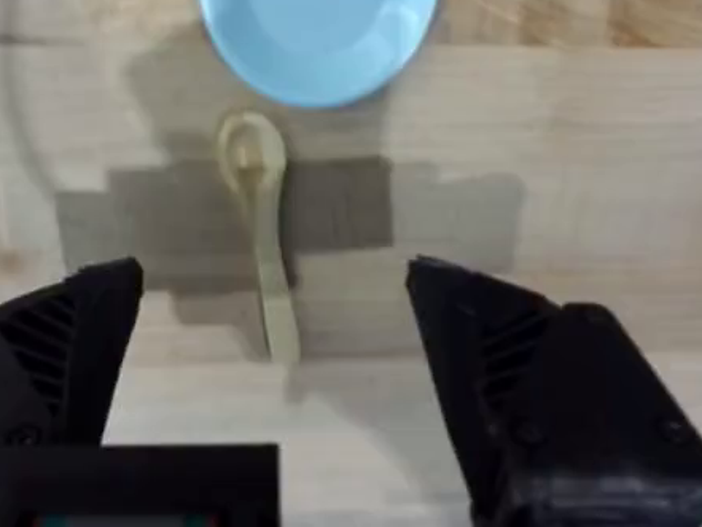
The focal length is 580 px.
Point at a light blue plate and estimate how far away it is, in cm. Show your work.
Pixel: (317, 18)
Edge pixels: (209, 30), (425, 30)
Apparent size = 425 - 209 = 216 px
Actual size ~ 7.3 cm
Depth = focal length * actual size / apparent size = 580 * 7.3 / 216 = 19.6 cm
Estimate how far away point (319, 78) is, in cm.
20.4
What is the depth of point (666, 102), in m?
0.225
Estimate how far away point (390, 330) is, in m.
0.258
